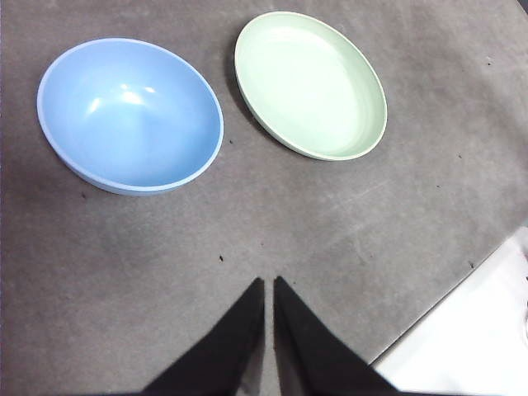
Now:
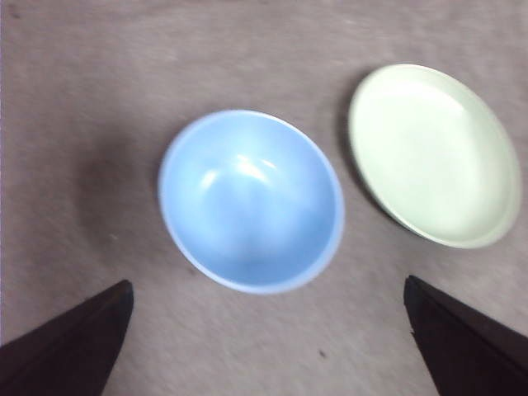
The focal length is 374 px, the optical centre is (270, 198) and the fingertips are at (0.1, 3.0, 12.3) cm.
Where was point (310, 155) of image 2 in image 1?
[191, 79]
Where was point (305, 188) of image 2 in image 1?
[190, 112]
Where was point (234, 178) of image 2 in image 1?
[119, 105]
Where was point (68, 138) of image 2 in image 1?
out of view
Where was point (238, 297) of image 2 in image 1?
[133, 215]
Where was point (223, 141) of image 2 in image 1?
[103, 68]
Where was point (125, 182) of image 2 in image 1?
[8, 117]
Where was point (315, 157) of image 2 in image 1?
[196, 81]
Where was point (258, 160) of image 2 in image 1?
[143, 89]
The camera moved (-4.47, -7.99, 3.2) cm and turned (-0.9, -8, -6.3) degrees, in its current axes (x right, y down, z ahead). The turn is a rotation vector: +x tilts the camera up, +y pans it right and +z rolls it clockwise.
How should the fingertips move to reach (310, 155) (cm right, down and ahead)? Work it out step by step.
In image 1: (191, 79)
Lens distortion: small
With the camera's turn undone = (191, 79) rotated by (0.9, 8, 6.3) degrees = (258, 70)
Parallax in y = 70 - 155 = -85 px
Pixels from centre = 70 - 198 = -128 px
Depth = (focal length × move down - pixels from centre × move ahead) / parallax = (374 × (-7.99) - (-128) × 3.2) / (-85) = (-2988.26 - (-409.6)) / (-85) = -2578.66 / (-85) = 30.3 cm
Right of the camera = (x - centre x) × depth / focal length = (310 - 270) × 30.3 / 374 = 3.2 cm
Down from the camera = (y - centre y) × depth / focal length = (155 - 198) × 30.3 / 374 = -3.5 cm
From the fingertips = (right, down, depth) - fingertips = (3.2, -3.5, 30.3) - (0.1, 3.0, 12.3) = (3.1, -6.5, 18.0) cm
Would closing now pinch that exact spot? no
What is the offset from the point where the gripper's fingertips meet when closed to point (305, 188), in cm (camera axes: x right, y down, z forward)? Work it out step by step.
In image 1: (190, 112)
Lens distortion: small
With the camera's turn undone = (190, 112) rotated by (0.9, 8, 6.3) degrees = (253, 102)
Parallax in y = 102 - 188 = -86 px
Pixels from centre = 102 - 198 = -96 px
Depth = (focal length × move down - pixels from centre × move ahead) / parallax = (374 × (-7.99) - (-96) × 3.2) / (-86) = (-2988.26 - (-307.2)) / (-86) = -2681.06 / (-86) = 31.2 cm
Right of the camera = (x - centre x) × depth / focal length = (305 - 270) × 31.2 / 374 = 2.9 cm
Down from the camera = (y - centre y) × depth / focal length = (188 - 198) × 31.2 / 374 = -0.8 cm
From the fingertips = (right, down, depth) - fingertips = (2.9, -0.8, 31.2) - (0.1, 3.0, 12.3) = (2.8, -3.8, 18.9) cm
Would closing now pinch that exact spot? no
